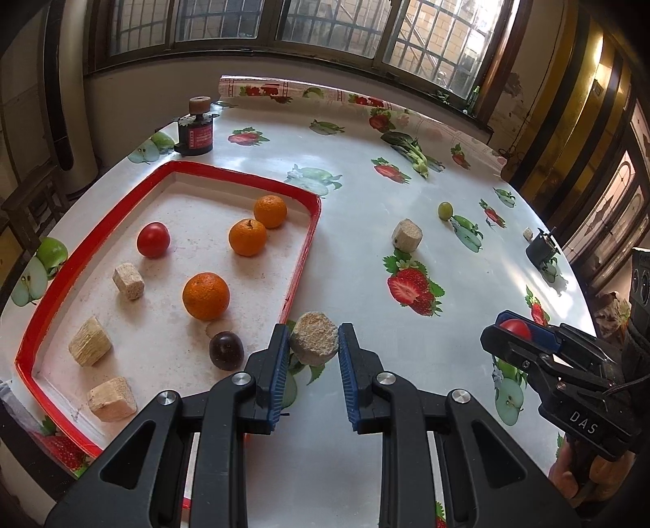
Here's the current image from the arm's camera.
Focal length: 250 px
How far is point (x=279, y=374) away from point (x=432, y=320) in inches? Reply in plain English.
Around 7.7 inches.
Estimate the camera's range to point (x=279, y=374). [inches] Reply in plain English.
It's about 3.5 inches away.
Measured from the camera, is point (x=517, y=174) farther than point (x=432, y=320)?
Yes.
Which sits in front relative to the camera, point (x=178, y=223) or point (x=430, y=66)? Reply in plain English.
Point (x=178, y=223), it seems.
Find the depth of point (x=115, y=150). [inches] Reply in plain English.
I'd estimate 52.7 inches.
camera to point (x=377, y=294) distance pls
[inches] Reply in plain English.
Its depth is about 9.3 inches.
